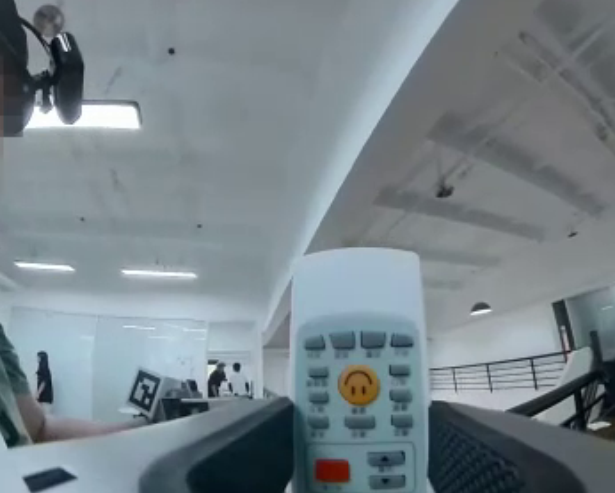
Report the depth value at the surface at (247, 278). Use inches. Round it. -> ~219 in
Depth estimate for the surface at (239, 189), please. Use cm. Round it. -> ~382 cm
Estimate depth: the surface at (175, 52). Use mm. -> ~2020 mm
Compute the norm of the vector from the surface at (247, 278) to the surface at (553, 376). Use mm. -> ~7288 mm
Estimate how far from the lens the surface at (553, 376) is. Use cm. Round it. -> ~404 cm
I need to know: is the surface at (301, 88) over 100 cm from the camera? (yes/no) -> Yes
